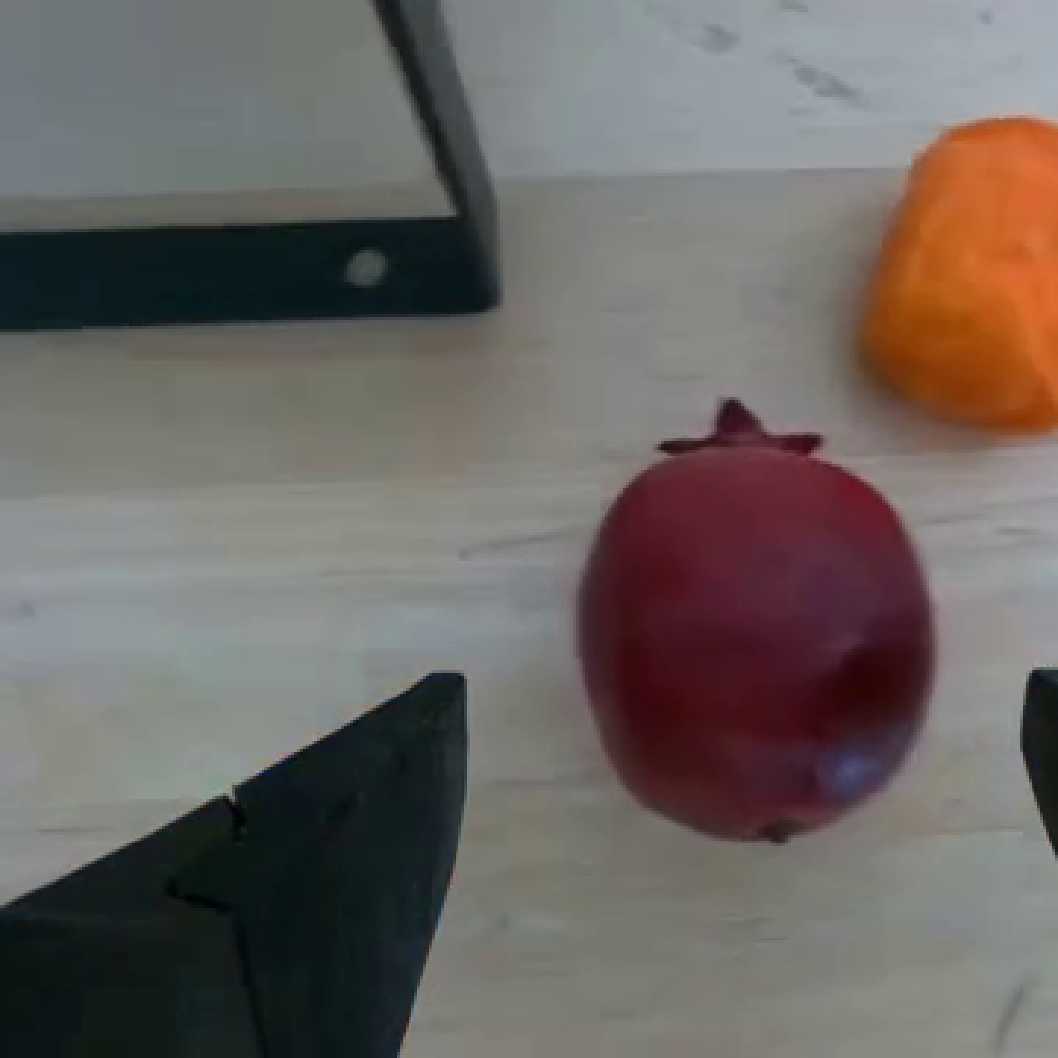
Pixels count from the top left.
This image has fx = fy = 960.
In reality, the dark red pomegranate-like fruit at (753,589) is 1.7 inches wide.
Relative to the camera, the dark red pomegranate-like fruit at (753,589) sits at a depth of 4.1 inches.
